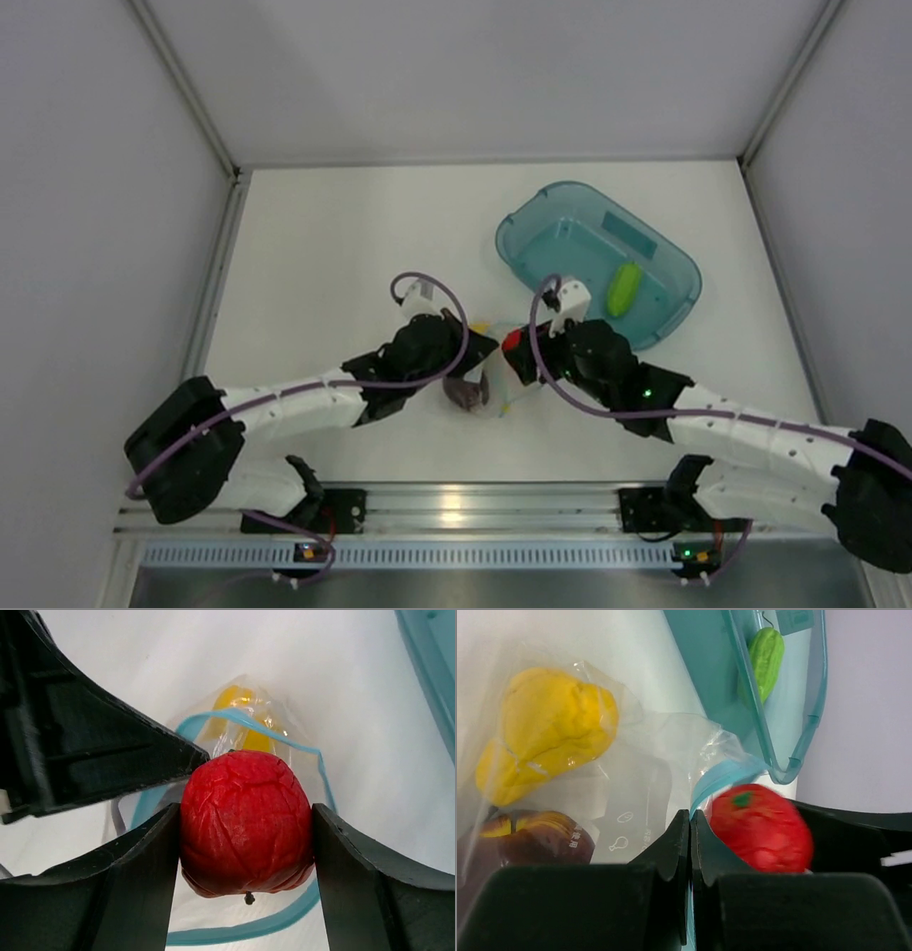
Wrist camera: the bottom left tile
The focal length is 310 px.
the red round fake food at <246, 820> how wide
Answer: about 5.3 centimeters
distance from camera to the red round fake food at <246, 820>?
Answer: about 11.7 centimeters
